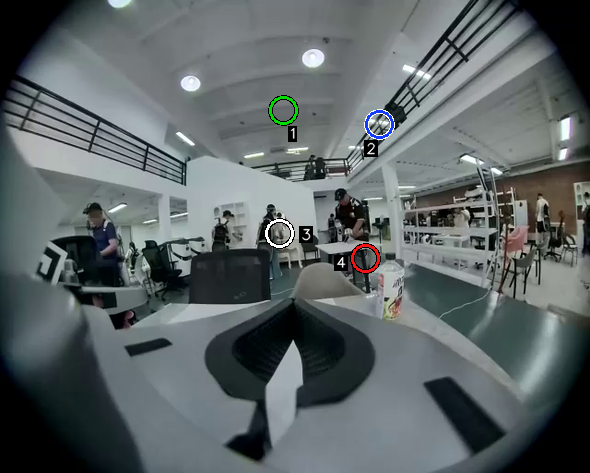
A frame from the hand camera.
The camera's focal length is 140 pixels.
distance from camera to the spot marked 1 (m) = 3.94
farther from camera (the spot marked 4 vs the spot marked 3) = spot marked 3
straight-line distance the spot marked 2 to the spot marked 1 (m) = 3.32
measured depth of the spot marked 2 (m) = 2.46
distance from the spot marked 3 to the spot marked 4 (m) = 1.99
